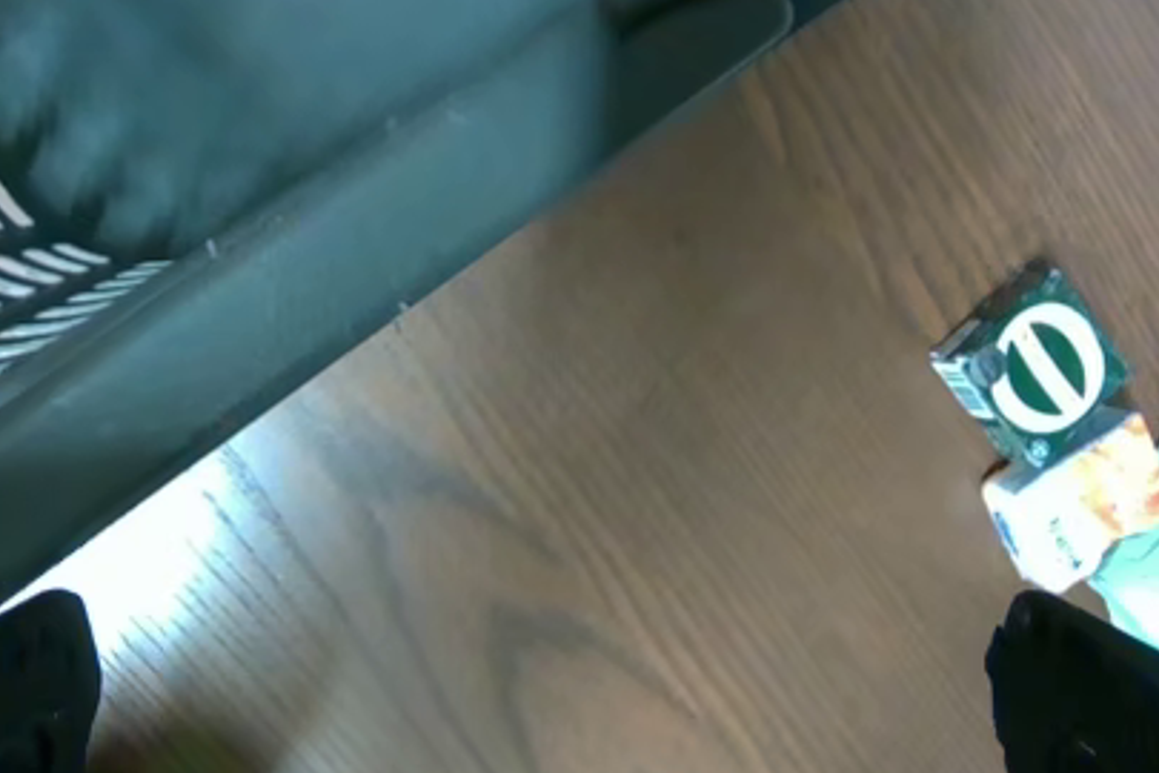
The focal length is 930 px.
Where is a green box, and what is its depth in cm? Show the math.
Position in the image: (1028, 362)
Edge pixels: (982, 302), (1089, 436)
Size in the image = √((1089 − 982)² + (436 − 302)²) = 171 px
True size ≈ 7.4 cm
Depth = focal length × true size ÷ size in the image = 930 × 7.4 ÷ 171 = 40.2 cm
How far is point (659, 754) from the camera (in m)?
0.40
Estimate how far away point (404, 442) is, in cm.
37.5
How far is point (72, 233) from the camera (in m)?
0.33
